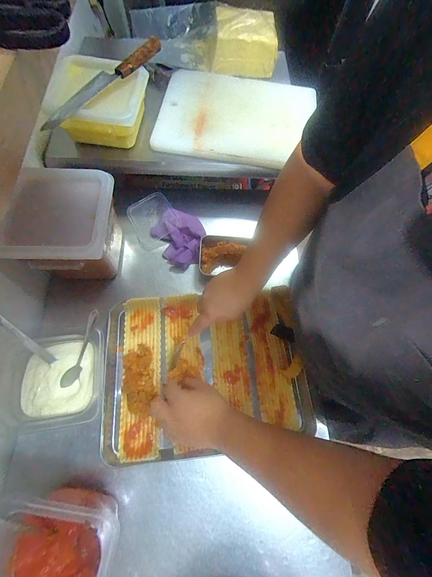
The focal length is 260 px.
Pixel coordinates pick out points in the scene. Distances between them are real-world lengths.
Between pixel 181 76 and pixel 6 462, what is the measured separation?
0.932 metres

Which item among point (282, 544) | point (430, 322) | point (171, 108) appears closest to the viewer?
point (430, 322)

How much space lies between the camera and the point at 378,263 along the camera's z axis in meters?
0.228

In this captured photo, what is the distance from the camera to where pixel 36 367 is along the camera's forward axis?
505 mm

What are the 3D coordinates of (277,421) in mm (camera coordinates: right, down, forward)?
(121, 258, 538)

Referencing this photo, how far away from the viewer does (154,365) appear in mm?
560

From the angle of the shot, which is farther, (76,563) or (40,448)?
(40,448)

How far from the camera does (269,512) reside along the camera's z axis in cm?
49.6

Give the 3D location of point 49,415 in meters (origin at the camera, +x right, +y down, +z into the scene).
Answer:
(-0.292, 0.218, 0.476)

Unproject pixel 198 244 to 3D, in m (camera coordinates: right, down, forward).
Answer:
(-0.042, -0.112, 0.624)

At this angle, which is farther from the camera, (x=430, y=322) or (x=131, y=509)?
(x=131, y=509)

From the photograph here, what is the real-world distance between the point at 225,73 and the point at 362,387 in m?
0.808

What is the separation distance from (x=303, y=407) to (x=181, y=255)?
0.421 meters

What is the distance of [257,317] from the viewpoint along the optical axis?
0.608 meters

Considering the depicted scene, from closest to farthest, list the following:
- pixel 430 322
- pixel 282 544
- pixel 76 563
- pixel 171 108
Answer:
1. pixel 430 322
2. pixel 76 563
3. pixel 282 544
4. pixel 171 108

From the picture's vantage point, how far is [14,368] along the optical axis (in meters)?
0.468

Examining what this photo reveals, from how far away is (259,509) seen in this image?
49.6cm

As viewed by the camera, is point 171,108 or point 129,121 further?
point 171,108

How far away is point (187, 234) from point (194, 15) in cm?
60.8

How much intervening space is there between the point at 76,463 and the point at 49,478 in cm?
4.8

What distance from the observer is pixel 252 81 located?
2.229 feet

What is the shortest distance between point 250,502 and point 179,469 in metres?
0.139

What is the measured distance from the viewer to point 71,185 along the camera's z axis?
472 mm
